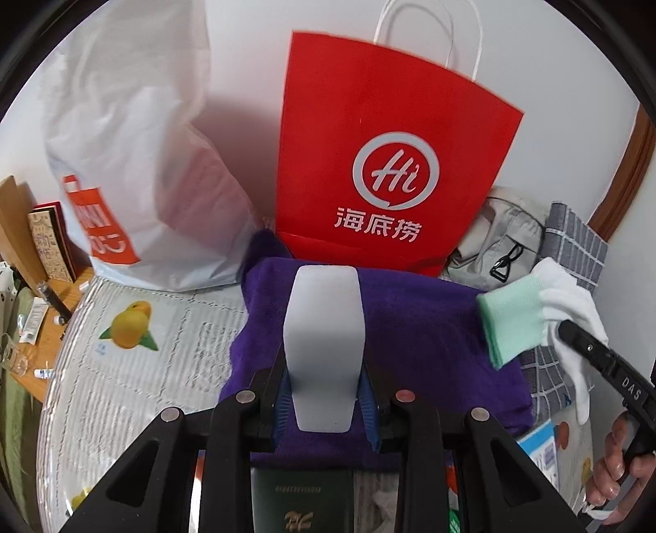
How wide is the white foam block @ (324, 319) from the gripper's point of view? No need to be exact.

3 centimetres

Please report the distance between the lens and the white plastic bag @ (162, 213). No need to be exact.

16 centimetres

